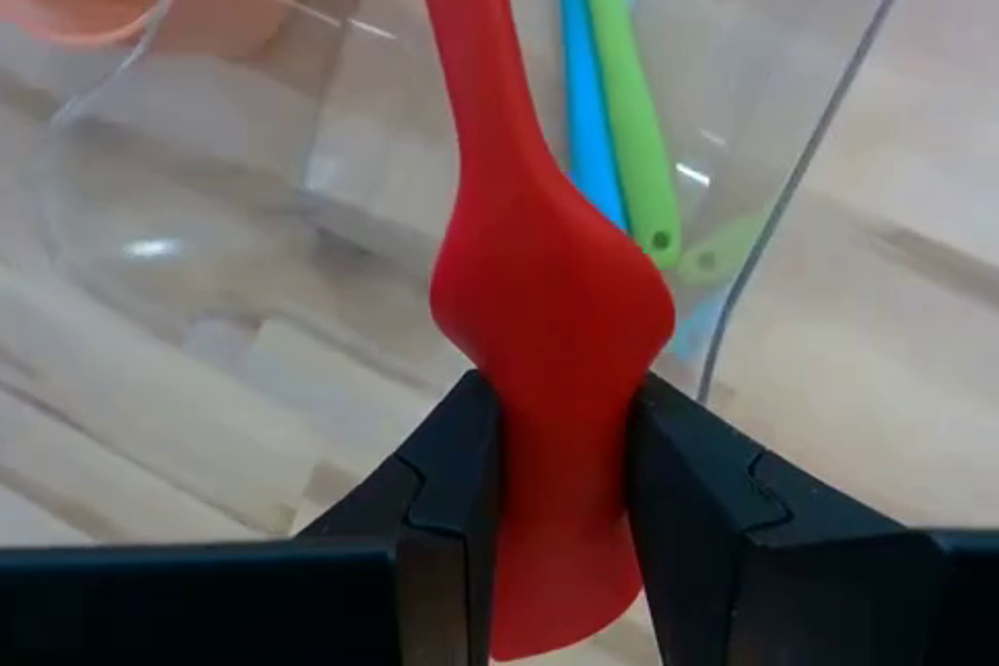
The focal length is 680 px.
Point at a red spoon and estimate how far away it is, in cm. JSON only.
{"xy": [548, 295], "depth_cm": 8.8}
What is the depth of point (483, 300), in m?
0.089
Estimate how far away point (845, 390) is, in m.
0.235
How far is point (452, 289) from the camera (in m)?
0.091
